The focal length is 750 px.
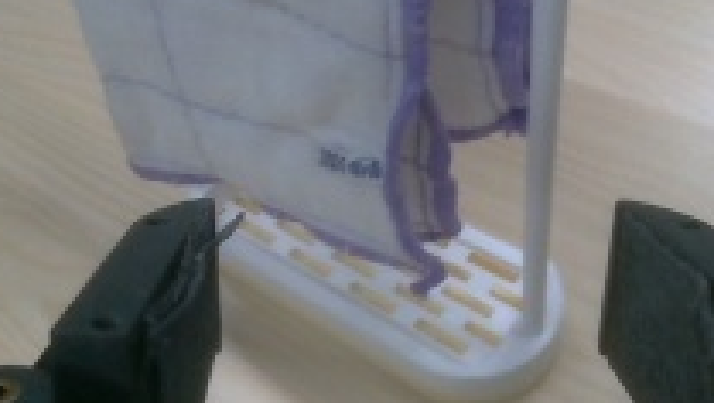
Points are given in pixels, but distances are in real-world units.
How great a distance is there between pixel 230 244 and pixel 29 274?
108 mm

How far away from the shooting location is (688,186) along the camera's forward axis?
31.5 centimetres

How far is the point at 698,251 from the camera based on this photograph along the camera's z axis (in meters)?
0.08

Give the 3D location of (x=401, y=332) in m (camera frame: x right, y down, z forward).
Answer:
(0.016, 0.047, 0.264)

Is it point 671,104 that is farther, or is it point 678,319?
point 671,104

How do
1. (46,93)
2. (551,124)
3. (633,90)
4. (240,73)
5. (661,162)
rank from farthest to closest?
(46,93) > (633,90) > (661,162) > (240,73) > (551,124)

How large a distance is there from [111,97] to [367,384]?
0.14 m

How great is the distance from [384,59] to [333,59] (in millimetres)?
17

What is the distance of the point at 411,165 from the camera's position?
0.662 ft

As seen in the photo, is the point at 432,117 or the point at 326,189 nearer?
the point at 432,117

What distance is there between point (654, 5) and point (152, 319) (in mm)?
386

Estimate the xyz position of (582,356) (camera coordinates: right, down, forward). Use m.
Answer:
(0.082, 0.057, 0.273)

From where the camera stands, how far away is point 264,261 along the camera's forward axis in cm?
29.3

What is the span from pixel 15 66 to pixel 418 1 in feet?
1.19

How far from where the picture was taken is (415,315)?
0.921 feet

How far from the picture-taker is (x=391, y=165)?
0.20m

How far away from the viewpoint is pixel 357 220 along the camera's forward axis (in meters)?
0.22

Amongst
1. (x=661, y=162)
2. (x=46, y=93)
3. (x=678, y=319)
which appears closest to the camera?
(x=678, y=319)

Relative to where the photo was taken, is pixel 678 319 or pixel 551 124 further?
pixel 551 124

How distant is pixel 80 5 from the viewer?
0.24 metres

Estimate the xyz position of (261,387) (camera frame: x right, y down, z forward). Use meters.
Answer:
(-0.037, 0.072, 0.285)

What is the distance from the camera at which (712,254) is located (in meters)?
0.08

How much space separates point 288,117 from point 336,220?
36mm
